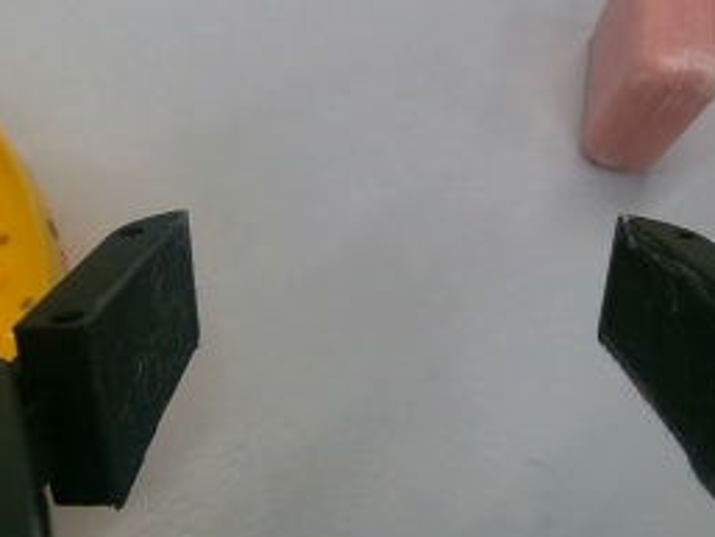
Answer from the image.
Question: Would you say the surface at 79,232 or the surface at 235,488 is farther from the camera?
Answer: the surface at 79,232

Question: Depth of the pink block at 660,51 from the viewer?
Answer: 18.8 centimetres

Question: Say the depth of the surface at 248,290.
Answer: 20.5 centimetres

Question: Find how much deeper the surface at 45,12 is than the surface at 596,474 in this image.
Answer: 6.9 centimetres

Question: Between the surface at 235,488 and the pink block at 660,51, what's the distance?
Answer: 18.8 centimetres

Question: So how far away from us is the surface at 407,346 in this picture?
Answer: 19.9 centimetres

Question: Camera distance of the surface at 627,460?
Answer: 18.7 centimetres

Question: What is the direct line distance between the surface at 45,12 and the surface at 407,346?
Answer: 20.6 centimetres

